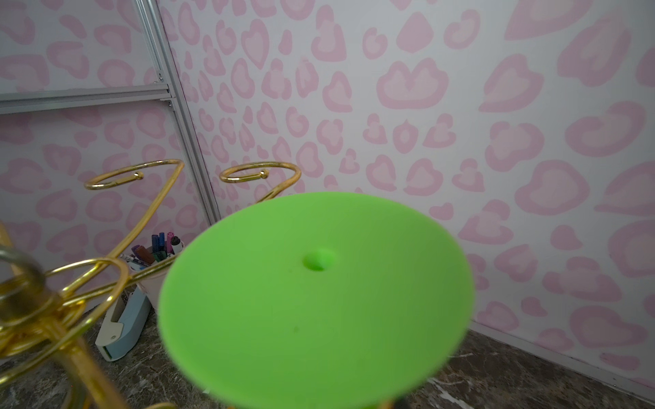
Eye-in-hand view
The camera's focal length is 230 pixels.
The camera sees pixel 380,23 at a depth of 0.333 m.
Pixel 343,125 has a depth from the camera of 0.421 m.
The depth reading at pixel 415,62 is 0.328 m.
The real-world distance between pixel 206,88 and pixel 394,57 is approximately 0.458 m.
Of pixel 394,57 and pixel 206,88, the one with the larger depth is pixel 206,88.
